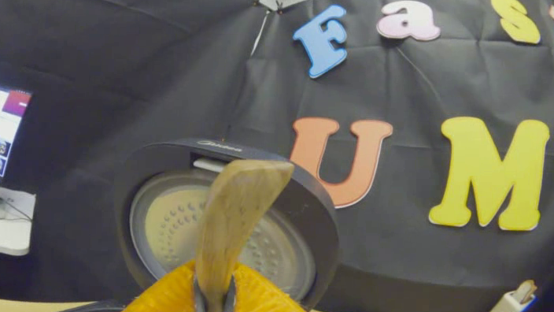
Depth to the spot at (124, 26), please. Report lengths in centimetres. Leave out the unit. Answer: 81.8
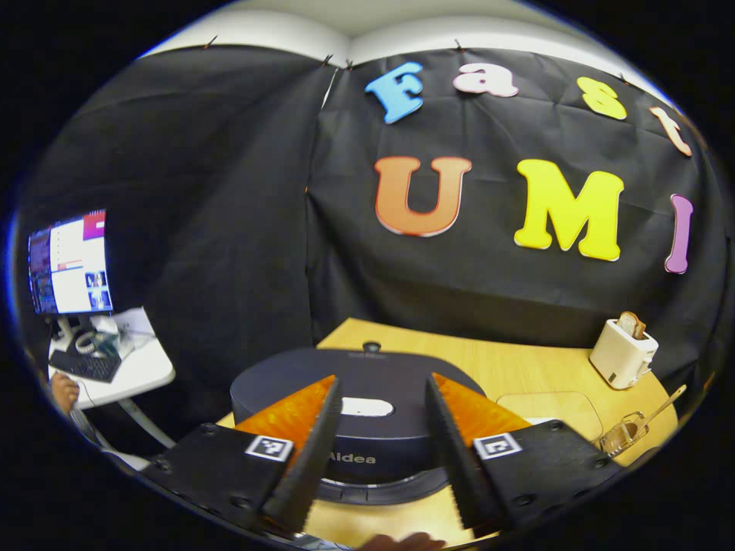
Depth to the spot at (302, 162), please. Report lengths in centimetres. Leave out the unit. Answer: 79.0
